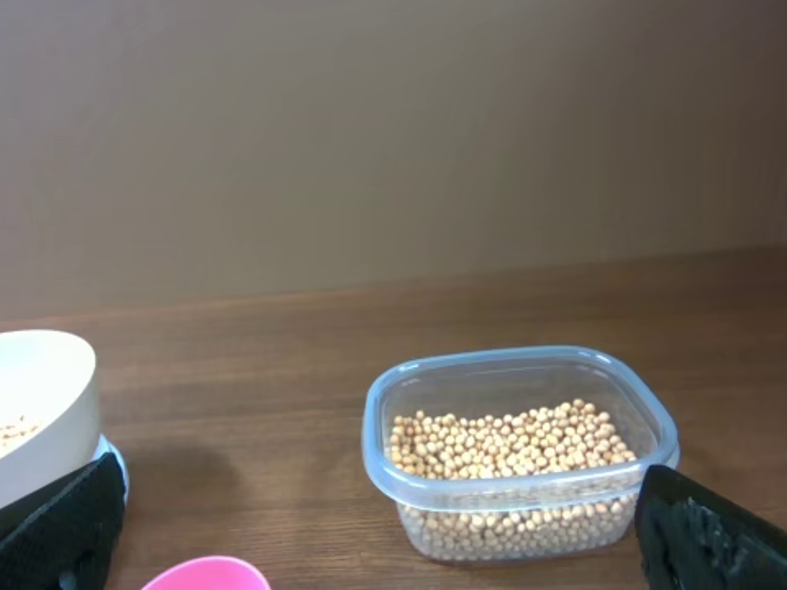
[INFO] axial distance tip to the white bowl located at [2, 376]: 23.6 cm.
